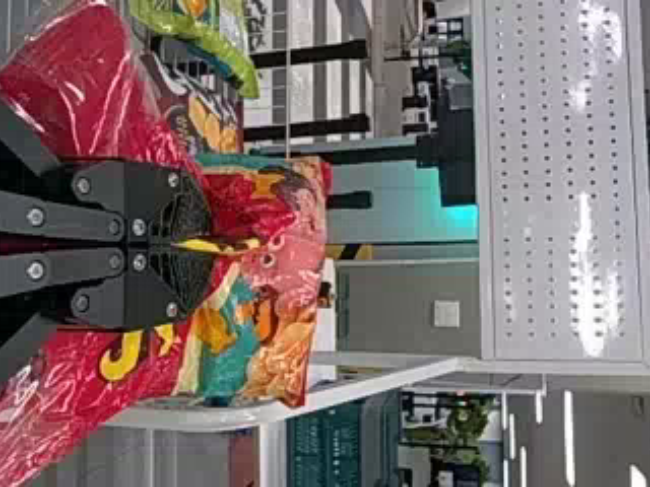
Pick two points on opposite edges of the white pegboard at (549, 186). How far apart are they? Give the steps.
True span ≈ 18.9 cm
Endpoints: (480, 189), (646, 184)
Span in pixels = √((646 - 480)² + (189 - 184)²) = 166 px
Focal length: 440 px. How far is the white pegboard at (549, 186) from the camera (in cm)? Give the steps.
Depth = focal length · true span / span in pixels = 440 · 18.9 / 166 = 50.1 cm
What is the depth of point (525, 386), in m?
1.83
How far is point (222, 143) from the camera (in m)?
0.48
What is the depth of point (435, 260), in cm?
213.5
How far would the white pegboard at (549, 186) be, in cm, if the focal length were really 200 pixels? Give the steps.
Depth = focal length · true span / span in pixels = 200 · 18.9 / 166 = 22.8 cm
